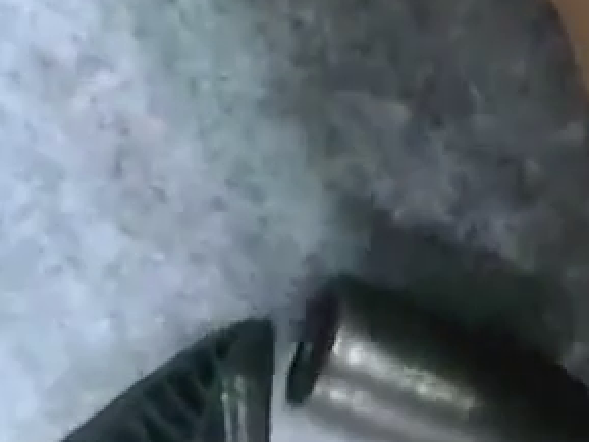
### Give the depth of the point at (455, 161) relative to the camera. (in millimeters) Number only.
119

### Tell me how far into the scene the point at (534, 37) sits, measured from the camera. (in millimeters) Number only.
114

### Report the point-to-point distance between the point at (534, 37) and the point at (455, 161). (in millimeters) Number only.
19

